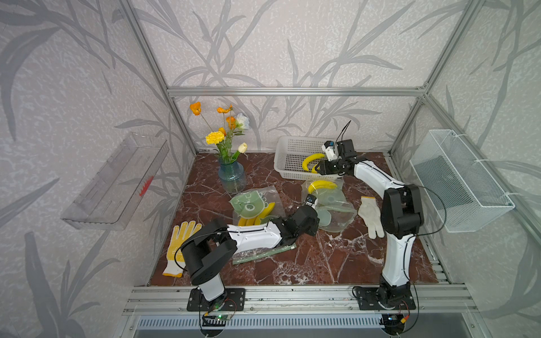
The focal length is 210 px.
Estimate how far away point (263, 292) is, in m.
0.778
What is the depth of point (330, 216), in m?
0.927
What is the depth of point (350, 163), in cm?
74.8
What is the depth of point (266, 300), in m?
0.763
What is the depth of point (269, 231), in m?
0.584
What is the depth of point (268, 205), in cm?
95.2
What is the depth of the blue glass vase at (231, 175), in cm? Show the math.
Endpoints: (218, 175), (244, 175)
Physical size ≈ 12.1 cm
Size in the image = 244 − 218 = 26 px
Distance from the camera = focal length × physical size / size in the image = 210 × 12.1 / 26 = 97.7 cm
